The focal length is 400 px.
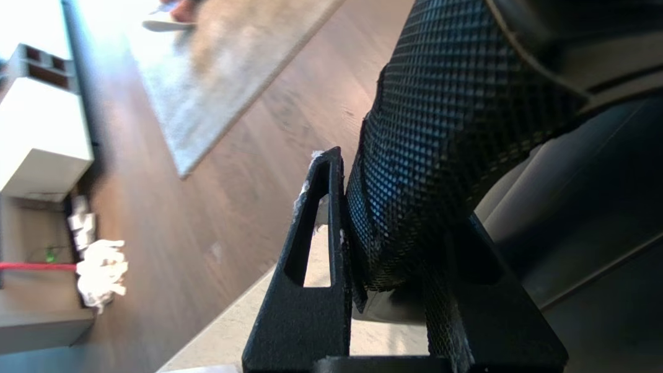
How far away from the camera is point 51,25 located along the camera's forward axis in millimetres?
3153

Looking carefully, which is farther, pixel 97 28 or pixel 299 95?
pixel 97 28

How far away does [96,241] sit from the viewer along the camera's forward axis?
2.425 meters

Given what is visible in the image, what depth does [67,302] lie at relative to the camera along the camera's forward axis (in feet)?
7.295

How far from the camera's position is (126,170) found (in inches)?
94.28

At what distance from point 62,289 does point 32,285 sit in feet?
0.459

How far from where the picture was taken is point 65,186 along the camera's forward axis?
8.217 feet

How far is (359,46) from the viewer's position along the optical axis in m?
1.573

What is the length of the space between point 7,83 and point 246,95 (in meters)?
1.889

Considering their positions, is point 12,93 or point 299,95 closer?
point 299,95

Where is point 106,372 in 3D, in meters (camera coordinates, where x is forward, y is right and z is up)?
(2.104, -1.160, -0.958)

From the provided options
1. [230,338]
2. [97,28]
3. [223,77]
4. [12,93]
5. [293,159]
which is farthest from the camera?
[97,28]

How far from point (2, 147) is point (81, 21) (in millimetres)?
1307

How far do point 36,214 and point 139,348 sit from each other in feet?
3.713

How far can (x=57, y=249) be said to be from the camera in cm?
239.3

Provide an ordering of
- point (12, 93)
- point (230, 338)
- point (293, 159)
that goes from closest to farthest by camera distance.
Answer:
point (230, 338) → point (293, 159) → point (12, 93)

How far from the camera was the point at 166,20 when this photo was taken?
2203 millimetres

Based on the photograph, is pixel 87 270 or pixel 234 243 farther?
pixel 87 270

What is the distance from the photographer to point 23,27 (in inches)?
114.34

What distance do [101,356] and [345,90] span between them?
1.923 metres

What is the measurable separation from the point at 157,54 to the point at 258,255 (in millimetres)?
1518

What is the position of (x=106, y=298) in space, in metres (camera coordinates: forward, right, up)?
(2.185, -1.206, -0.603)

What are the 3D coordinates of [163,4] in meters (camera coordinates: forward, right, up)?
(2.338, -0.974, 1.060)
